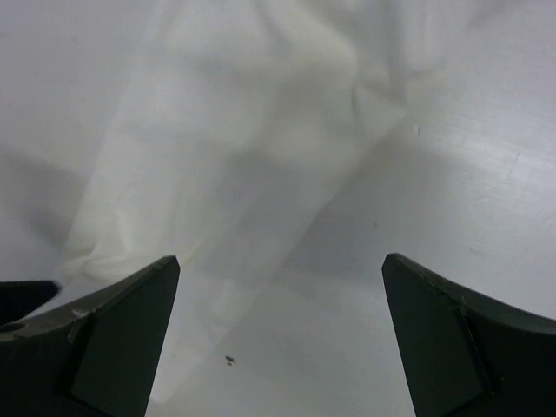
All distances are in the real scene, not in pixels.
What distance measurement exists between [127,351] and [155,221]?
0.189 meters

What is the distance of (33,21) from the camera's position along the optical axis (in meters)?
0.274

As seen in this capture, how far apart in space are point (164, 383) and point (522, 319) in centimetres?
32.4

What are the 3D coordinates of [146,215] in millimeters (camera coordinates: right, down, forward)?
(-111, 3, 278)

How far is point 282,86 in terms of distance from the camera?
0.213 m

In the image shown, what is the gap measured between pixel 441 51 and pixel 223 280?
0.210 meters

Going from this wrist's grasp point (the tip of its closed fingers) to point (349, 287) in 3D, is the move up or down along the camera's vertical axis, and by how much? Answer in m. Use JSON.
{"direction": "down", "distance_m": 0.029}

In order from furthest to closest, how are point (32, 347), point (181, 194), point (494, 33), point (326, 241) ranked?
1. point (181, 194)
2. point (326, 241)
3. point (494, 33)
4. point (32, 347)

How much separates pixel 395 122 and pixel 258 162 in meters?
0.090

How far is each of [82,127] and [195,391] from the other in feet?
0.818

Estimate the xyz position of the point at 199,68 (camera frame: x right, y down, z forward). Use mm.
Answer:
(-57, -98, 233)

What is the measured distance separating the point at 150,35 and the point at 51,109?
120 millimetres

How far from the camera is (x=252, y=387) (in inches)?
11.13

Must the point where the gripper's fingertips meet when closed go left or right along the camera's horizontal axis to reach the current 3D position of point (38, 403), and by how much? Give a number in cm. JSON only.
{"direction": "left", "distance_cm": 4.5}

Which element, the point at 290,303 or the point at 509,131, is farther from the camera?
the point at 290,303

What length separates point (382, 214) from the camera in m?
0.212

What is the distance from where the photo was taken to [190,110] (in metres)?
0.242

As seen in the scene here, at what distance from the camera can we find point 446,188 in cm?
19.8

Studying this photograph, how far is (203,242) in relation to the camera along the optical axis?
265mm

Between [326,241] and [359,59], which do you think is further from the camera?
[326,241]

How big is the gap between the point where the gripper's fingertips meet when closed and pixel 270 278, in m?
0.107

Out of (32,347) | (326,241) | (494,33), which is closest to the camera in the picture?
(32,347)

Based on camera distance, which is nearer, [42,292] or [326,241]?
[326,241]

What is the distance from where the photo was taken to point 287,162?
223 millimetres

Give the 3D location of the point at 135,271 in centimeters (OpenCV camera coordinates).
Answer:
(-12.9, 5.3, 29.7)

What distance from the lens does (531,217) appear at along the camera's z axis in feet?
0.613

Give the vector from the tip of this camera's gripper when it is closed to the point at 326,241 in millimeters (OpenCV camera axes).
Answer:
(32, -2, 82)
